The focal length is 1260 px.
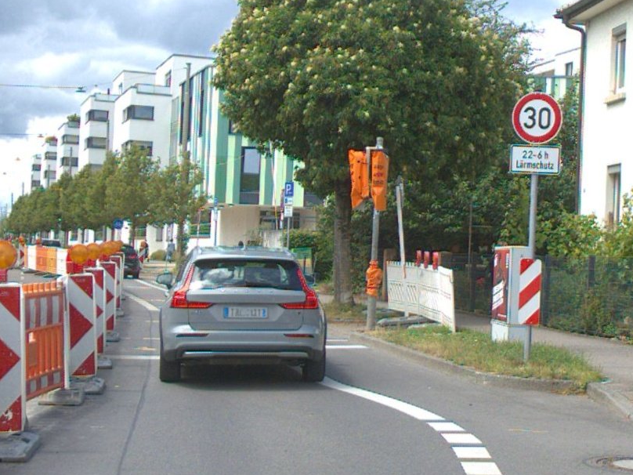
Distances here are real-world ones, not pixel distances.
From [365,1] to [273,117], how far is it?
2.98 metres

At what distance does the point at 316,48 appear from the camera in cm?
2476

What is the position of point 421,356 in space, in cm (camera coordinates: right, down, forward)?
(141, 153, 1703)

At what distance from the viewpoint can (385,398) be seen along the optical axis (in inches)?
506

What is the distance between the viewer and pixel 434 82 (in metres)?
24.5

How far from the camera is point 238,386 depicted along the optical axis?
13740mm

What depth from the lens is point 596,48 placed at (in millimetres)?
31297

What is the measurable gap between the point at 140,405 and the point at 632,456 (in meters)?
4.79

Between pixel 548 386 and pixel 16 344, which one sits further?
pixel 548 386

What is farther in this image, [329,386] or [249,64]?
[249,64]

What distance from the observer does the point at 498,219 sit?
113 ft

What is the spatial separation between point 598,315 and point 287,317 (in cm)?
924

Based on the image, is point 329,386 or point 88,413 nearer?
point 88,413

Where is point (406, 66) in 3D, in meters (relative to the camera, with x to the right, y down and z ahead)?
(1.74, -3.13, 24.17)

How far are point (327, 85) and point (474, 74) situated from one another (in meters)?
3.34

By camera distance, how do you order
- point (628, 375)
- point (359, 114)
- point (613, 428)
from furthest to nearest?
1. point (359, 114)
2. point (628, 375)
3. point (613, 428)

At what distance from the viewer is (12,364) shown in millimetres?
9226

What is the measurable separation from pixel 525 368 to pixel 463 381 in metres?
0.83

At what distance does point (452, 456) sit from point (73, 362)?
18.4ft

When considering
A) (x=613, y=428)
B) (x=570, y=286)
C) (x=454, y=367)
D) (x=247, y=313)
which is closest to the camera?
(x=613, y=428)

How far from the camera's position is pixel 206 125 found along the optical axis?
75.3 metres

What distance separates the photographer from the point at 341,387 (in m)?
13.8

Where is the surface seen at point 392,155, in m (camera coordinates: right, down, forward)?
(1.53, -1.55, 25.21)
